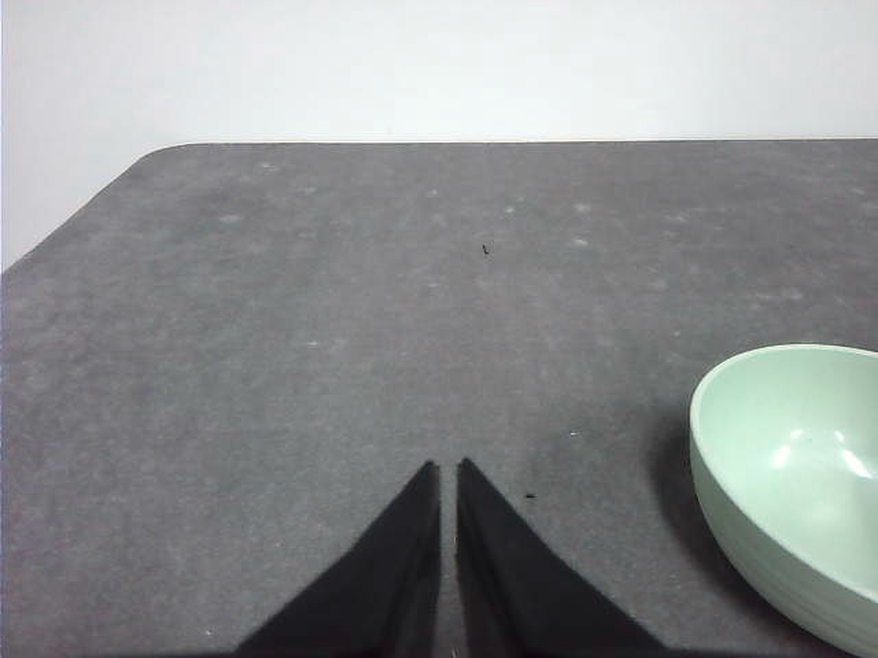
In the wrist camera image, the vertical offset of the green bowl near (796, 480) from the gripper's pointing line is 8.4 cm down.
In the photo, the green bowl is found to the right of the gripper.
